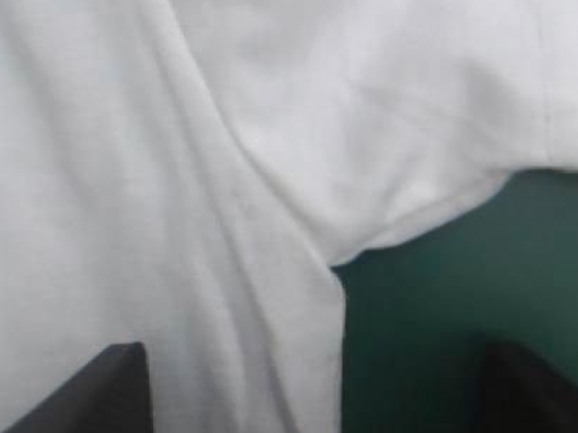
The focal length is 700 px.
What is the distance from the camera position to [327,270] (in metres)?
0.12

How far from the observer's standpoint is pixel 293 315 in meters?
0.12

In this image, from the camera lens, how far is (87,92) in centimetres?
12.6

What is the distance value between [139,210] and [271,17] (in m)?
0.04

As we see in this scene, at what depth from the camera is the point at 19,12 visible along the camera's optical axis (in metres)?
0.13

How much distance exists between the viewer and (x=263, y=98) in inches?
4.89

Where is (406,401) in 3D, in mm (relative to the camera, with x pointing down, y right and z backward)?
(34, 22, -129)

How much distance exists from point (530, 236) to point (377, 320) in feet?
0.10

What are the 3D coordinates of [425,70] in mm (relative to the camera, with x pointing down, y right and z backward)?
(-25, 24, -121)

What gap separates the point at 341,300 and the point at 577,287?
0.04 meters

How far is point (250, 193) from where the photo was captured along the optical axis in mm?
122

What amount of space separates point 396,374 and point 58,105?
0.256 ft

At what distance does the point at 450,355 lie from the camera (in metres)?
0.13

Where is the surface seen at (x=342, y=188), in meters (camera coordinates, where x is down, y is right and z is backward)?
(-0.005, 0.009, -0.123)

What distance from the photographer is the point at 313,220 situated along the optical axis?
12.3 centimetres

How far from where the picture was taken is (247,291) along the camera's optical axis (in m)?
0.12

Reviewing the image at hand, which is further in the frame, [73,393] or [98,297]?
[98,297]

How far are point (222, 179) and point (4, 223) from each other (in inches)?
1.66
